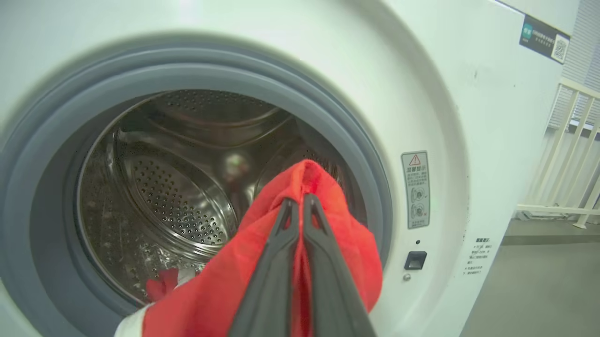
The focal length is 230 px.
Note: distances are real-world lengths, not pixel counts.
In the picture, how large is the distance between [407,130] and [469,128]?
0.170 feet

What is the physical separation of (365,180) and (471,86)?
0.11 metres

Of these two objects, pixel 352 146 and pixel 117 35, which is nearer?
pixel 117 35

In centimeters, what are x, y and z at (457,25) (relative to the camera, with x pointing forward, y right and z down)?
(16.2, 11.5, -10.1)

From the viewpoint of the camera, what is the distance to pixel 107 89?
5.15 inches

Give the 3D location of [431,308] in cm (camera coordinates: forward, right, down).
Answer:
(24.6, 14.5, 16.0)

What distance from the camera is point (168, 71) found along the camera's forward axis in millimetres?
136

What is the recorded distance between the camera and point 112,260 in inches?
10.46

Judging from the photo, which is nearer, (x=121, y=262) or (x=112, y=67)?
(x=112, y=67)

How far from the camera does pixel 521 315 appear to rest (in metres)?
0.75

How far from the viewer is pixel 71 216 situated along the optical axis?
0.688ft

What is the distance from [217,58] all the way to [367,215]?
173 mm

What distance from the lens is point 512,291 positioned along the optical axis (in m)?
0.87

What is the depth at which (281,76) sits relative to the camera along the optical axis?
0.15 metres

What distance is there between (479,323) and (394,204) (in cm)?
83.9

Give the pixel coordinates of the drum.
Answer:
(177,197)

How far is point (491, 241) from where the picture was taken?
0.23 metres

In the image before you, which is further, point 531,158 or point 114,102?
point 531,158
